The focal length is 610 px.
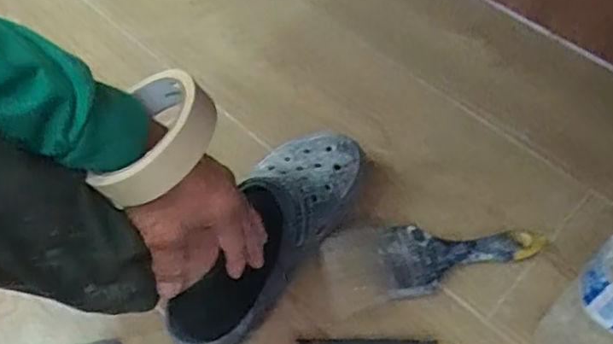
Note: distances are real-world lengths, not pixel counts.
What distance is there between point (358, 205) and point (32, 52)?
35.0 centimetres

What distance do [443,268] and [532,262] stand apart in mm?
89

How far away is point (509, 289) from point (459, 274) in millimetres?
49

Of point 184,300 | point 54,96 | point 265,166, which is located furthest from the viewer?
point 265,166

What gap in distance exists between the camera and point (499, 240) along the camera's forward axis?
0.601 meters

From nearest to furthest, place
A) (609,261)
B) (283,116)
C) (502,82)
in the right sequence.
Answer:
(609,261)
(283,116)
(502,82)

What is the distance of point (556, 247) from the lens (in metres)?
0.604

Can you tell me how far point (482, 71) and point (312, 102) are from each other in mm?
225

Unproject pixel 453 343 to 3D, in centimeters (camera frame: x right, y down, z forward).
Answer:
(13.2, 15.4, 55.2)

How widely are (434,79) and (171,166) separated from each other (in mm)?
459

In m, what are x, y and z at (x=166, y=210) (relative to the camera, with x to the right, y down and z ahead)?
(-0.091, 0.025, 0.402)

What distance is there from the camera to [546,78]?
29.60 inches

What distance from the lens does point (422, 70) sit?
0.746m

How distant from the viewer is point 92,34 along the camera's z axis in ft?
2.741

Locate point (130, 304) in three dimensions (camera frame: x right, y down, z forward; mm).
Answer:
(-128, 96, 449)

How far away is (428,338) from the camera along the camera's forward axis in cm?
54.5

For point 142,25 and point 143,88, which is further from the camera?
point 142,25

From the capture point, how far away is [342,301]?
1.845 ft

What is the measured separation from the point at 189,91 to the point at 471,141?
38.0cm

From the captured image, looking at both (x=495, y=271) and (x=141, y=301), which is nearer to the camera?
(x=141, y=301)

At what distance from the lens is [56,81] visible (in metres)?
0.350

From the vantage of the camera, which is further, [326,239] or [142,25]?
[142,25]

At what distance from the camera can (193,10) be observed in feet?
2.646
